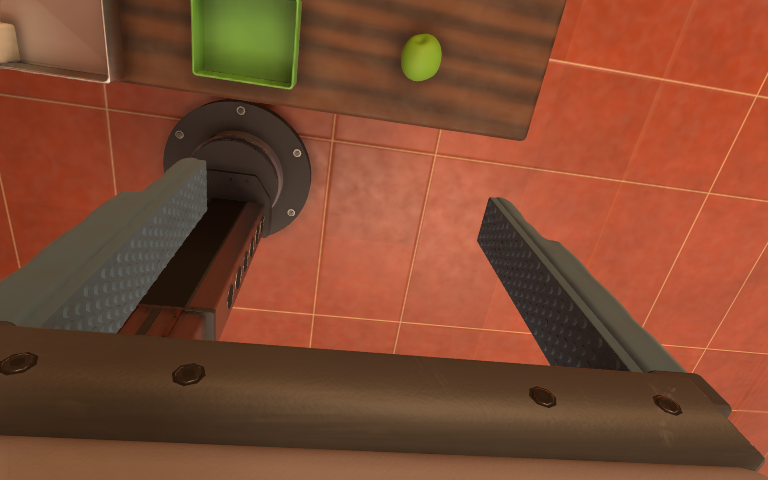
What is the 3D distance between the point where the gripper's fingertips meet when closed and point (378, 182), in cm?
138.6

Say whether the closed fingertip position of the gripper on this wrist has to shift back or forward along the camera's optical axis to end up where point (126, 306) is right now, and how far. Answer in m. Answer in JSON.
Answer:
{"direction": "back", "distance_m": 0.081}

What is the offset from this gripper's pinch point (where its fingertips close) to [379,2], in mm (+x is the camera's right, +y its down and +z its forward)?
(9, -329, 438)

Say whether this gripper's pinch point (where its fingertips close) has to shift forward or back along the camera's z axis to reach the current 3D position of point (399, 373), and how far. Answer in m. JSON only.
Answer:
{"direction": "back", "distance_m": 0.131}

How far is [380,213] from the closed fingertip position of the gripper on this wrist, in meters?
1.428

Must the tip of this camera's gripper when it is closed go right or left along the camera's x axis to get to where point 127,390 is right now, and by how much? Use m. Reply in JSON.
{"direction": "left", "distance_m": 0.021}

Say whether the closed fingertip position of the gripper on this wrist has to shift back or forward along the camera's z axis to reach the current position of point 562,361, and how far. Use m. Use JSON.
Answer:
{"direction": "back", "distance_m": 0.073}

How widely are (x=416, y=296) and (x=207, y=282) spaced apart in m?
0.990

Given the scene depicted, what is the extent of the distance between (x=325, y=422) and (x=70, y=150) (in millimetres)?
1756

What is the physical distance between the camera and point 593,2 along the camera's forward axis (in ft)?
4.517

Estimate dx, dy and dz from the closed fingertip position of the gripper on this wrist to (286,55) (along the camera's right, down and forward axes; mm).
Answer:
(-130, -259, 456)

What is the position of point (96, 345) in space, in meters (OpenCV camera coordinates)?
(-0.046, 0.017, 0.071)

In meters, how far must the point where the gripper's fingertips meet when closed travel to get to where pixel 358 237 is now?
1.464

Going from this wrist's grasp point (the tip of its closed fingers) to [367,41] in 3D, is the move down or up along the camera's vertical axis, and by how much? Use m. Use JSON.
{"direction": "up", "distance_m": 0.282}

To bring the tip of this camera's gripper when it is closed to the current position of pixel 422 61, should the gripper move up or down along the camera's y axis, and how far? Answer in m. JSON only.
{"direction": "up", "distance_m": 0.237}

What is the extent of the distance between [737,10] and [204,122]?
1.740 m

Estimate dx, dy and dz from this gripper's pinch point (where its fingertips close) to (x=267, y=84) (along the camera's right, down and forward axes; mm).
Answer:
(-152, -206, 429)

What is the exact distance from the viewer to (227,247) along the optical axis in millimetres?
1127

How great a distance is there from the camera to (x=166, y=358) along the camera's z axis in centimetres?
7.1

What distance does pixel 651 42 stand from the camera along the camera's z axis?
56.72 inches
